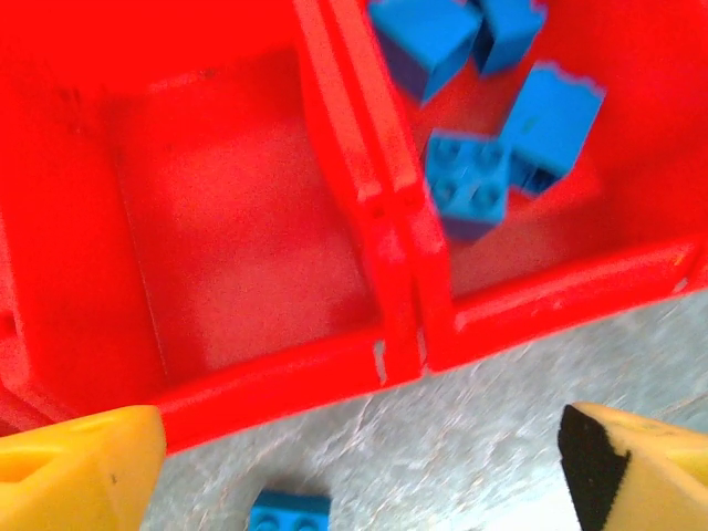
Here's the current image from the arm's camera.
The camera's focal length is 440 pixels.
- If a line-scan sensor read this frame column by column starting from the left edge, which would it capture first, the small blue studded plastic brick @ <277, 511> or the blue lego @ <556, 107>?
- the small blue studded plastic brick
- To guide a person at the camera from the blue lego @ <556, 107> to the small blue studded plastic brick @ <277, 511>, do I say go right or left?
- left
